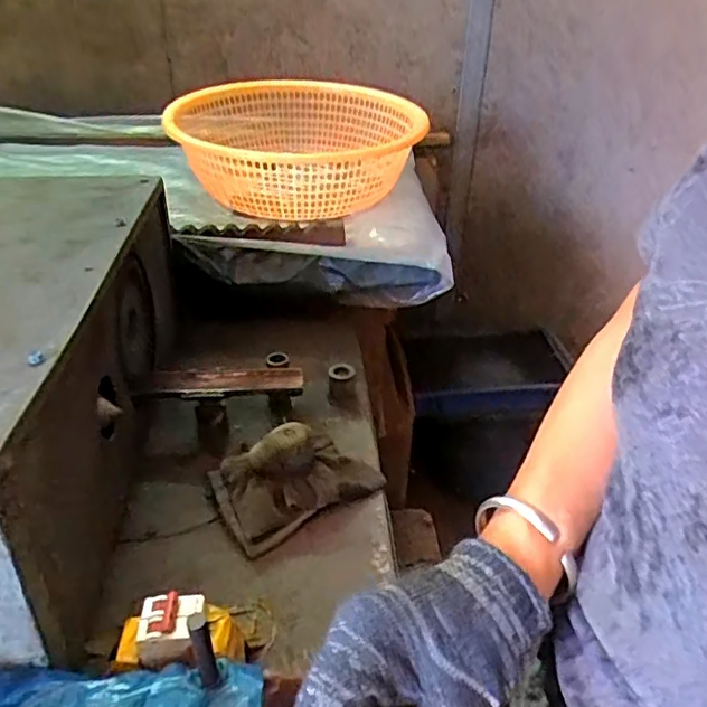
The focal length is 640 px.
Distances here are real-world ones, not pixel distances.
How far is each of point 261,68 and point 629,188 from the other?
2.868ft

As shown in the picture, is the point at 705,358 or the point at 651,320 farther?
the point at 651,320

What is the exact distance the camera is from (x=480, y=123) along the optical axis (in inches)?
54.34

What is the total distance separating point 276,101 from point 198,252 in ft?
1.464

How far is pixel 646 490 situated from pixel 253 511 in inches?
16.74

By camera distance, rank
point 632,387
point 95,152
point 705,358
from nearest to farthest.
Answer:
1. point 705,358
2. point 632,387
3. point 95,152

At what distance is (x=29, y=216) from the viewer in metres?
0.681

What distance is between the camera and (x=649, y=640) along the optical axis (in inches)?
9.66

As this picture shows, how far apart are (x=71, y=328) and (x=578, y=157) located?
3.998 feet

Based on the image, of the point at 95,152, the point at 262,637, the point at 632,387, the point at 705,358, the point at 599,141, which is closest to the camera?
the point at 705,358

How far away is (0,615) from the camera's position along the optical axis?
1.357 ft

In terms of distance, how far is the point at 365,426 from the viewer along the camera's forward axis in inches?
29.37

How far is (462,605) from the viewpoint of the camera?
0.281 metres

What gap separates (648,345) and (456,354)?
4.562 feet

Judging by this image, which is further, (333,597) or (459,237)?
(459,237)

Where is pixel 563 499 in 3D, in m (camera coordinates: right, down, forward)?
(0.107, 0.075, 0.325)

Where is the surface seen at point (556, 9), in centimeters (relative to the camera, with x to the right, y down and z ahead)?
(39.3, -66.6, 123.3)

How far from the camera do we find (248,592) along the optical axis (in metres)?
0.565

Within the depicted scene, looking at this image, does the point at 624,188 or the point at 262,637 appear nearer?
the point at 262,637

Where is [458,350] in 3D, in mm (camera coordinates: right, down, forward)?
(269, -7, 1641)

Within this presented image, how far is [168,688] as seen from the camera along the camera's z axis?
411 millimetres

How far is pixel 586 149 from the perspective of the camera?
1389 millimetres

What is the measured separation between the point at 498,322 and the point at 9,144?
1.153 m
